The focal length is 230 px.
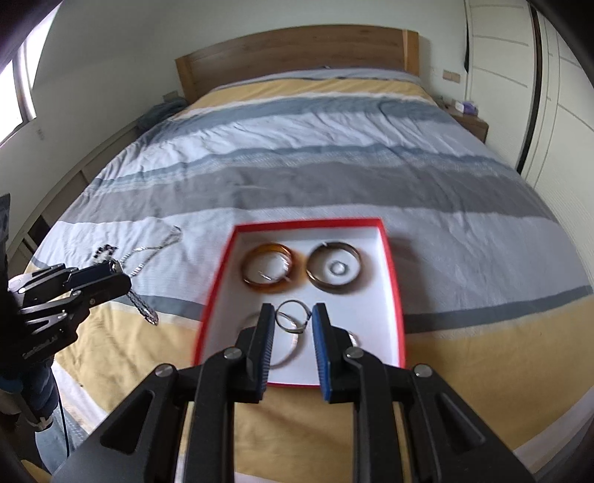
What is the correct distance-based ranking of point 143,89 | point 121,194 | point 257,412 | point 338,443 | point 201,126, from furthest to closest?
point 143,89
point 201,126
point 121,194
point 257,412
point 338,443

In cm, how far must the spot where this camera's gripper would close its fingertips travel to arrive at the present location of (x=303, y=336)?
12.0

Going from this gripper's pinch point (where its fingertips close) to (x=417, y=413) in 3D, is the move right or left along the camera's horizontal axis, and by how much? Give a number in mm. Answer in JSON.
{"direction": "right", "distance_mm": 37}

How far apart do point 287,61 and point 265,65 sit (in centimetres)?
16.4

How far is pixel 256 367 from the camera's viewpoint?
0.239 feet

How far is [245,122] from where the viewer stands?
0.768 metres

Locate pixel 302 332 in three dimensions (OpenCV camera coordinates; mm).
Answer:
(9, 90, 238)

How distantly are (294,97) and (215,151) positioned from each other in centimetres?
64.2

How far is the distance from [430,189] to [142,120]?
2070 millimetres

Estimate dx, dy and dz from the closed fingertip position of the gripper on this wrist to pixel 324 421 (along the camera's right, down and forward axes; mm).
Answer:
(28, 123, 39)

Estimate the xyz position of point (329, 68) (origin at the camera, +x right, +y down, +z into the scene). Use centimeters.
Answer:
(23.7, -122.7, 116.3)

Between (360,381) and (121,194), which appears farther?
(121,194)

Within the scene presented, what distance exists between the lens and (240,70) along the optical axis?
4.152ft

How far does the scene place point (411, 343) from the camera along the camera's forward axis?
8.05 inches

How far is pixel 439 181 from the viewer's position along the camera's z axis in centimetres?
37.5

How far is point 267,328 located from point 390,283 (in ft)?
0.597

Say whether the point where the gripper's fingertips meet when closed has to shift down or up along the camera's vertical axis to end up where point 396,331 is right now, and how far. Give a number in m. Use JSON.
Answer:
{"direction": "down", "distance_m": 0.043}

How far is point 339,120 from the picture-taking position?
657 millimetres

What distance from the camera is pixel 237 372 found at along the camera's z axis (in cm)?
7.1

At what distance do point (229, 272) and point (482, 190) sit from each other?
509 millimetres

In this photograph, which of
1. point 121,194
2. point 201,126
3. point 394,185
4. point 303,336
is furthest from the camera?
point 201,126

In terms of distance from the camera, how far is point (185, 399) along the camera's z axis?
0.062 m

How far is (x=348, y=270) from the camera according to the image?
0.280m

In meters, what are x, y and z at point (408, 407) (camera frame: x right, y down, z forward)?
(0.039, 0.053, 0.057)

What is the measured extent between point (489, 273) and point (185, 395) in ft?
1.167

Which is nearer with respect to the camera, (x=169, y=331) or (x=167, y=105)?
(x=169, y=331)
